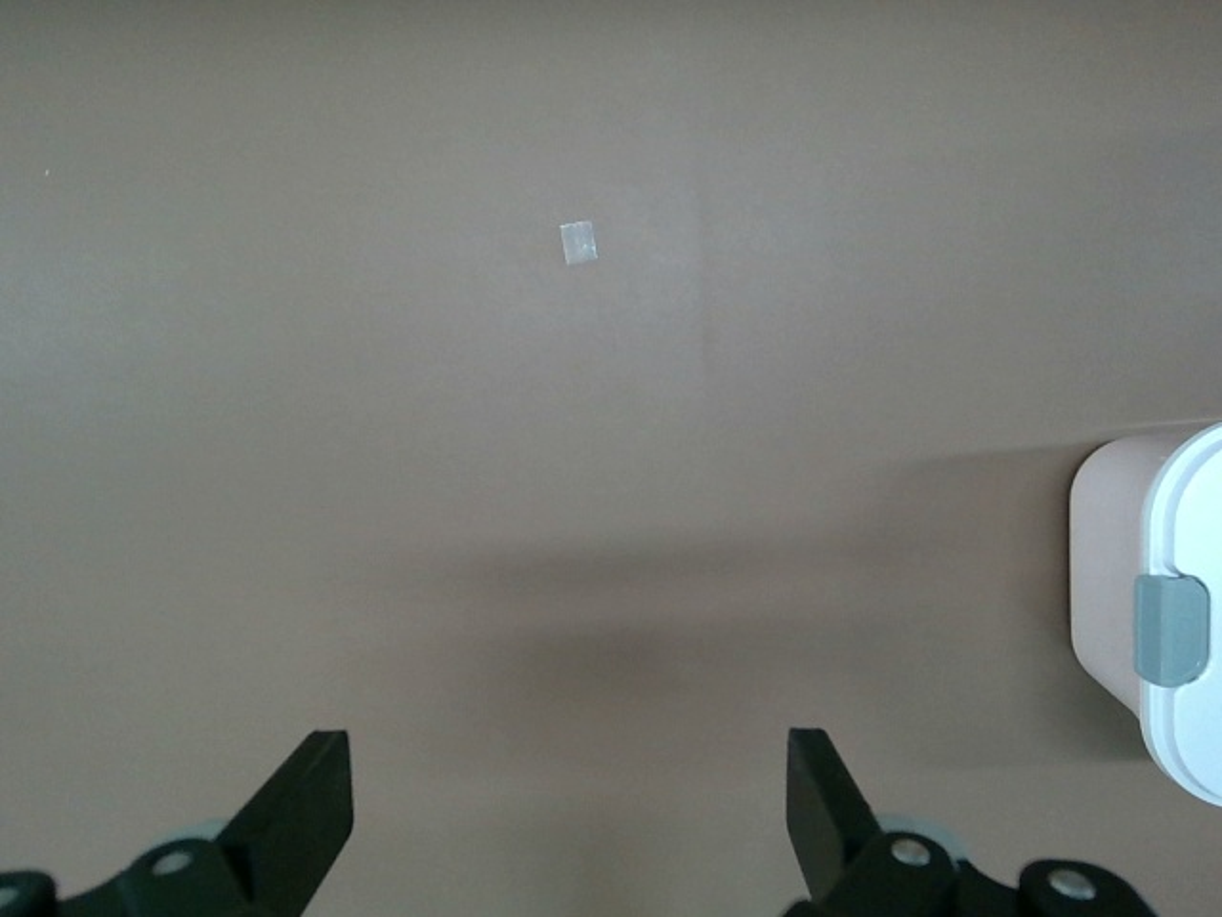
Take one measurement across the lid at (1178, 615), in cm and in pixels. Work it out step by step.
Real span ≈ 20.1 cm
Opposite edges: (1178, 451), (1178, 780)
Span in pixels = 780 − 451 = 329 px
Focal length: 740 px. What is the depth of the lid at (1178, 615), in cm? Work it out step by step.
Distance from the camera = focal length × real span / span in pixels = 740 × 20.1 / 329 = 45.2 cm
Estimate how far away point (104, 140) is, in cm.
55.6
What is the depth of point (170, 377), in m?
0.582
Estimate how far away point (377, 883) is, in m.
0.646
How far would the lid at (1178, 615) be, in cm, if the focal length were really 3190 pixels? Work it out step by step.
Distance from the camera = focal length × real span / span in pixels = 3190 × 20.1 / 329 = 194.9 cm
